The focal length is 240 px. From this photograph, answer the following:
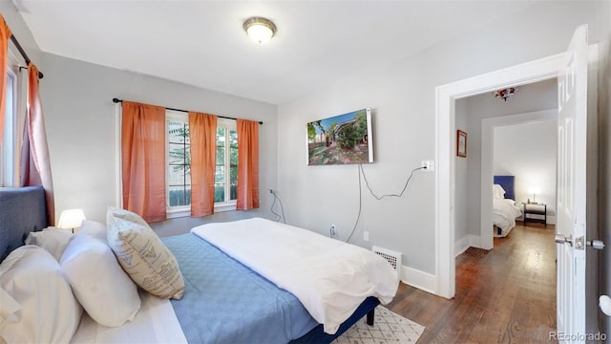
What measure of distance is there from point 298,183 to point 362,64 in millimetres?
2064

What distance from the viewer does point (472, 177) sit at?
387 cm

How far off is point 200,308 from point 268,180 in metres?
3.17

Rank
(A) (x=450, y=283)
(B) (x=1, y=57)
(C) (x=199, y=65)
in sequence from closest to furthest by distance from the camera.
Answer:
(B) (x=1, y=57) < (A) (x=450, y=283) < (C) (x=199, y=65)

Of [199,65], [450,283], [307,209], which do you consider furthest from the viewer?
[307,209]

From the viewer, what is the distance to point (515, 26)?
1911 millimetres

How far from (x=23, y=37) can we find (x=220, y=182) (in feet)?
7.94

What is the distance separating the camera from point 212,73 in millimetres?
3000

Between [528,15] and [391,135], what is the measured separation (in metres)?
1.41

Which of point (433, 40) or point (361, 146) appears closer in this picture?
point (433, 40)

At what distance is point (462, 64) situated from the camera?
2.21 m

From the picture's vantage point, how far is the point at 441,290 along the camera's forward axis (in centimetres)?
233

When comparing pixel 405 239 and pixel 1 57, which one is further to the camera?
pixel 405 239

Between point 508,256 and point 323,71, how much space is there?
3693 millimetres

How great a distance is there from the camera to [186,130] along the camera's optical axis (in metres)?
3.41

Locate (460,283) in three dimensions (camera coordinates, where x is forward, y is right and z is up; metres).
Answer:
(2.61, 1.71, -1.23)

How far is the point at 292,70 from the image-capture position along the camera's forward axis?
296cm

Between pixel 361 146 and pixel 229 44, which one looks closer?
pixel 229 44

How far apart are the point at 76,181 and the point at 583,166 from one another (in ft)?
13.6

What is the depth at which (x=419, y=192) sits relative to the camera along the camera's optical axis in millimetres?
2510

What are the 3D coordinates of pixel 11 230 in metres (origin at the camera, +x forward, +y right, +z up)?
(1.21, -1.50, -0.30)

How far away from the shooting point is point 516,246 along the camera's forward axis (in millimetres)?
3875

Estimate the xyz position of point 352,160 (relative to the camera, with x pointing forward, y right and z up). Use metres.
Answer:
(3.12, 0.62, 0.16)
